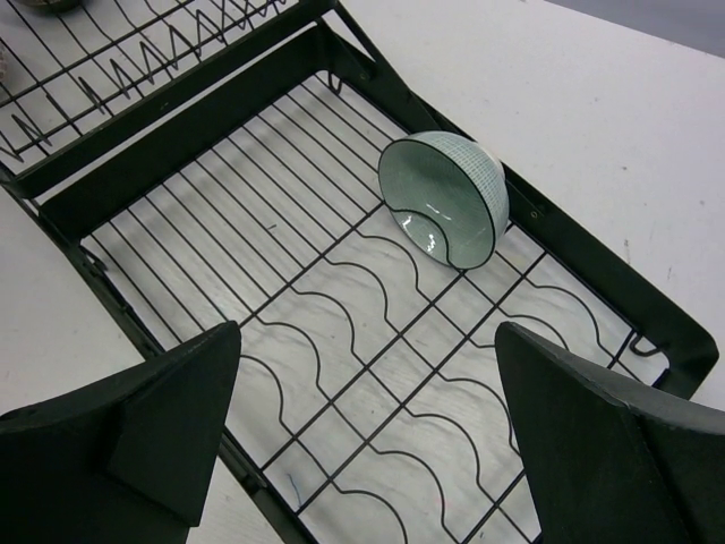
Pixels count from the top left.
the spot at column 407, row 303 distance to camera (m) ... 0.367
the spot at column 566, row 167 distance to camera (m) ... 0.420
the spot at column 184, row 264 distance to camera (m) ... 0.379
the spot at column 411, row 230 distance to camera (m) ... 0.380
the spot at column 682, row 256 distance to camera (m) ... 0.388
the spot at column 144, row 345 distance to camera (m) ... 0.291
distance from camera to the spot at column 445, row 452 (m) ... 0.325
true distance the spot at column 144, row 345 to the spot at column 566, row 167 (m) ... 0.389
